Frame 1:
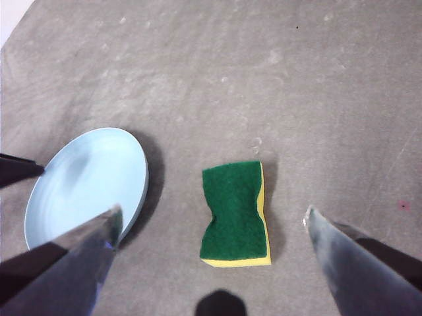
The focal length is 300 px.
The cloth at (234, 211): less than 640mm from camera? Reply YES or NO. YES
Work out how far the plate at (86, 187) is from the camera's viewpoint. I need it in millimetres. roughly 427mm
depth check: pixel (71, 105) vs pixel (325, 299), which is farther pixel (71, 105)
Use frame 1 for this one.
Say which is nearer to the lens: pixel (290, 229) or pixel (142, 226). pixel (290, 229)
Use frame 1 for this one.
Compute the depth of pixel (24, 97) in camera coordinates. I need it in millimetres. roughly 636mm
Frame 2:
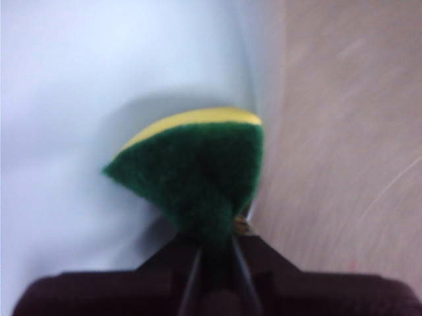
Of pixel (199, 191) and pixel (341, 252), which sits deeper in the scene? pixel (341, 252)
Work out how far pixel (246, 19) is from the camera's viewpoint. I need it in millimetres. roughly 372mm
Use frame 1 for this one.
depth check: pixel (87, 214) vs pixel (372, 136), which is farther pixel (87, 214)
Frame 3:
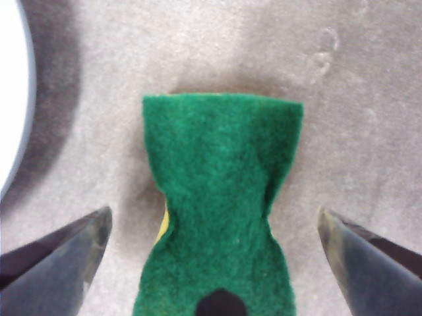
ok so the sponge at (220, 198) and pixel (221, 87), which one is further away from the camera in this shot pixel (221, 87)
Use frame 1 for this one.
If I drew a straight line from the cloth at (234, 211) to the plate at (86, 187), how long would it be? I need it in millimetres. roughly 244mm
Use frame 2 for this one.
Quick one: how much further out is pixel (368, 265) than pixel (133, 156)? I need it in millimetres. roughly 190mm
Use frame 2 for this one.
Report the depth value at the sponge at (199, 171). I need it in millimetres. roughly 129mm
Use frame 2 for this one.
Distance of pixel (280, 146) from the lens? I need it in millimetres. roughly 338mm
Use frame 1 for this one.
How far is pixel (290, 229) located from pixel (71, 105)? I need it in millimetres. roughly 457mm
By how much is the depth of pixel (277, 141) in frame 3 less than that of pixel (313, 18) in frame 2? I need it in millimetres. 296mm
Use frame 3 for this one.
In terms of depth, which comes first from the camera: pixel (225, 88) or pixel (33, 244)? pixel (33, 244)
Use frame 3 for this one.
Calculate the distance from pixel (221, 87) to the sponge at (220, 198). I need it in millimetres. roughly 61mm
